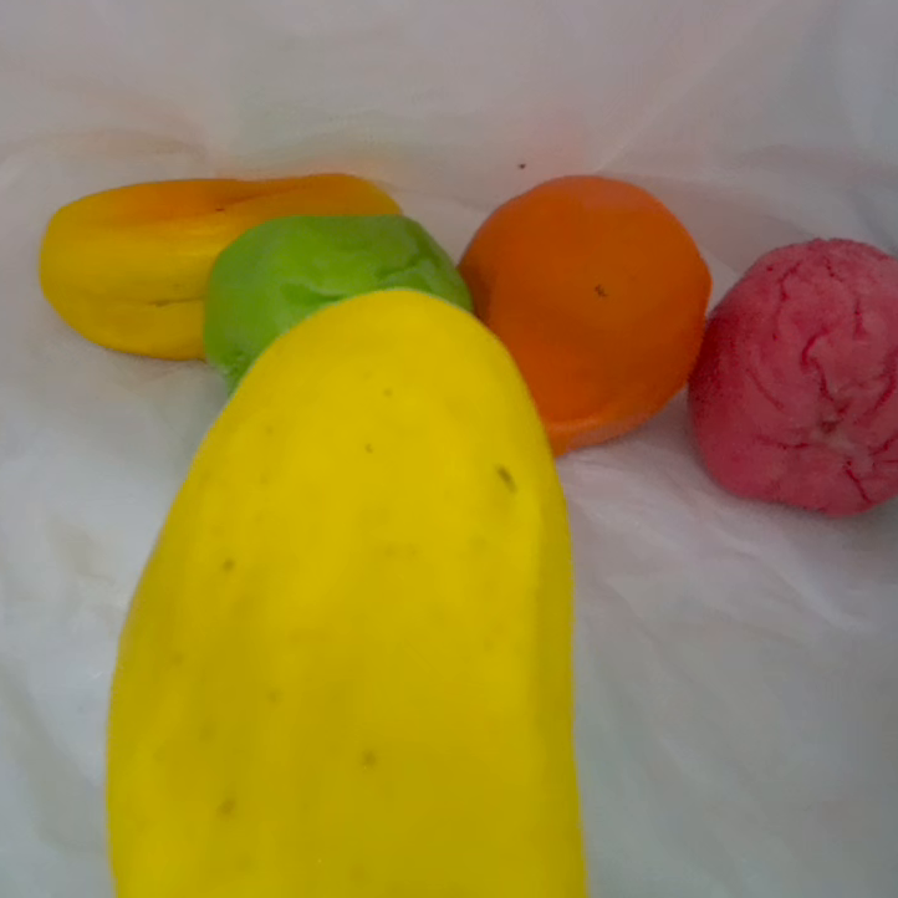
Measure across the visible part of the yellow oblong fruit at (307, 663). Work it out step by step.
True span ≈ 4.6 cm
Endpoints: (117, 671), (571, 652)
Span in the image = √((571 − 117)² + (671 − 652)²) = 454 px
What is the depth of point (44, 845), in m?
0.183
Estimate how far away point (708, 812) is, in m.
0.188
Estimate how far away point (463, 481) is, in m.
0.085
